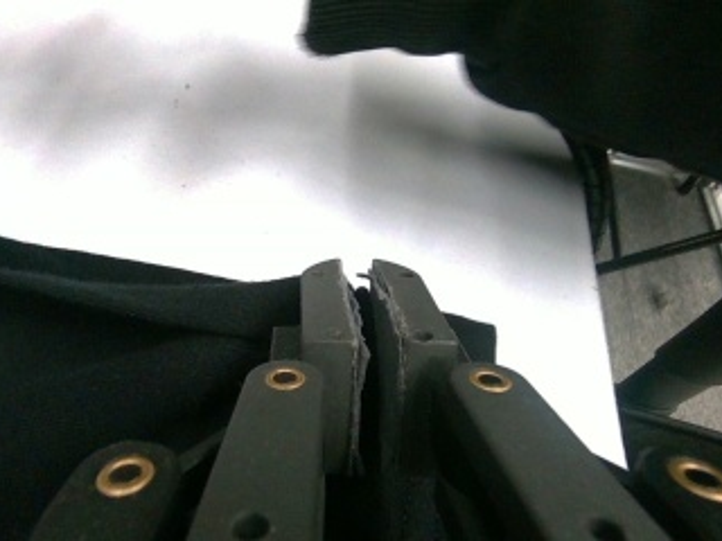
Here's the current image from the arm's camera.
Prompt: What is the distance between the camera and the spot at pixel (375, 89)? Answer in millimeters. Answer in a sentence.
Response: From the viewpoint of this photo, the spot at pixel (375, 89) is 211 mm away.

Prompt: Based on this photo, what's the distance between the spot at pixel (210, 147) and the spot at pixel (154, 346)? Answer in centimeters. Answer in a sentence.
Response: A string stretched from the spot at pixel (210, 147) to the spot at pixel (154, 346) would measure 9 cm.

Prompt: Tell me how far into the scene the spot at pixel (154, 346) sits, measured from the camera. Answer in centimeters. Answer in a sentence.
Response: Seen from the camera, the spot at pixel (154, 346) lies at a depth of 12 cm.

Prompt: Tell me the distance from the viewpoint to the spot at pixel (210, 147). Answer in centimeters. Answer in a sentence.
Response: In camera coordinates, the spot at pixel (210, 147) has a depth of 18 cm.

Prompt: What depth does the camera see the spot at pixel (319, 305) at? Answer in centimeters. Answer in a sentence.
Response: The range from the camera to the spot at pixel (319, 305) is 9 cm.

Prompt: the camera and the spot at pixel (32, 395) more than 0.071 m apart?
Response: yes

